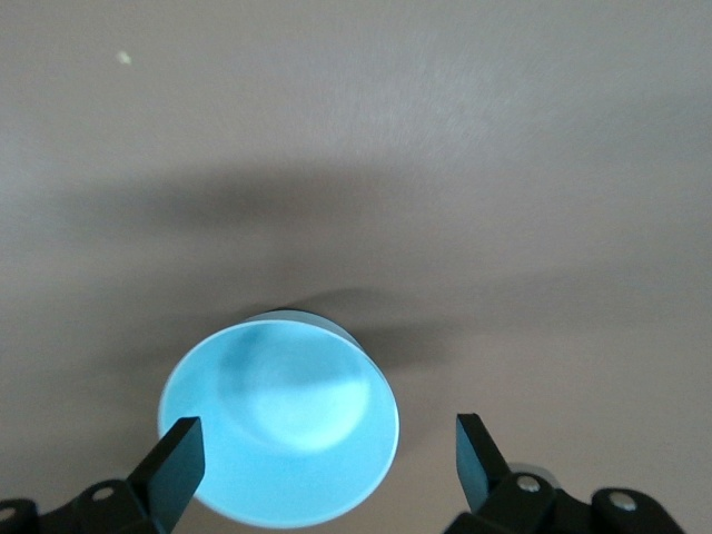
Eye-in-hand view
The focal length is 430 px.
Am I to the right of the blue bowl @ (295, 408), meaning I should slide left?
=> yes
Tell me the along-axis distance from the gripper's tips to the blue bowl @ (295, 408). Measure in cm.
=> 9.8 centimeters
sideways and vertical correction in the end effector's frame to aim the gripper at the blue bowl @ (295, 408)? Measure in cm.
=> 2.7 centimeters to the left and 3.8 centimeters down
